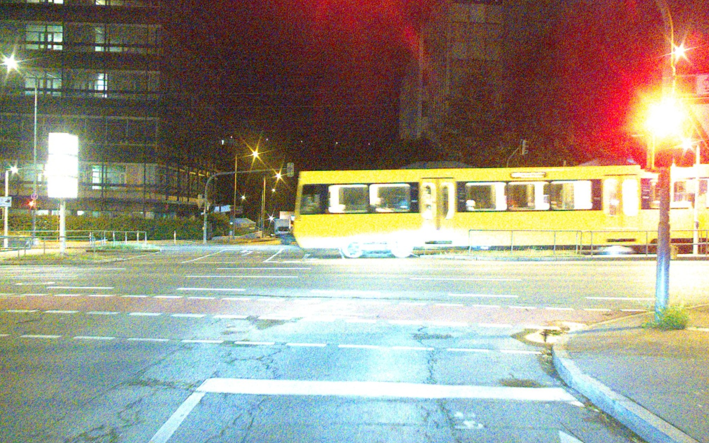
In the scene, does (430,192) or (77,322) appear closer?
(77,322)

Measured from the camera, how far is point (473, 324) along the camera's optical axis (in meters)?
11.1

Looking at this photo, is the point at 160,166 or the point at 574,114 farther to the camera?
the point at 160,166

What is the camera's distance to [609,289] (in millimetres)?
16636

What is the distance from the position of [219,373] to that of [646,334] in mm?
5996

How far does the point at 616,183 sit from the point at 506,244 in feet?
16.0

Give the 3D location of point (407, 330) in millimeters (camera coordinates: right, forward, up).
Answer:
(784, 10261, -1528)

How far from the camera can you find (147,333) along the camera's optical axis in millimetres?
9712

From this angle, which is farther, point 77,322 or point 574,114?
point 574,114

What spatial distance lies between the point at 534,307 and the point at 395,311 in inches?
111

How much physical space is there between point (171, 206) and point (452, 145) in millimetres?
27799

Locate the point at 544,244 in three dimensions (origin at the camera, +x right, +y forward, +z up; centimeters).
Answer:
(757, 2767, -88)

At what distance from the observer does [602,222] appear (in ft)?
90.0

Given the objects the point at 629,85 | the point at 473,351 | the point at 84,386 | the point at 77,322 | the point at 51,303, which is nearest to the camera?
the point at 84,386

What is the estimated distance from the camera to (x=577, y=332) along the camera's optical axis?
33.1ft

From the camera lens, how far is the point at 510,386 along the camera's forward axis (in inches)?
266

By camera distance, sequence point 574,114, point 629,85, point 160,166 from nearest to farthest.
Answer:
1. point 629,85
2. point 574,114
3. point 160,166

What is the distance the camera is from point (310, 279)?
18.6m

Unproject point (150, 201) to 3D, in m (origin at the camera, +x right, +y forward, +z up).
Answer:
(-17.53, 60.84, 1.62)

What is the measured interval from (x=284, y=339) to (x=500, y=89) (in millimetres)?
59052

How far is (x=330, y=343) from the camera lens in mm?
9024

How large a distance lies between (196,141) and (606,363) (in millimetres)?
70876

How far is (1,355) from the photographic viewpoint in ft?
26.8
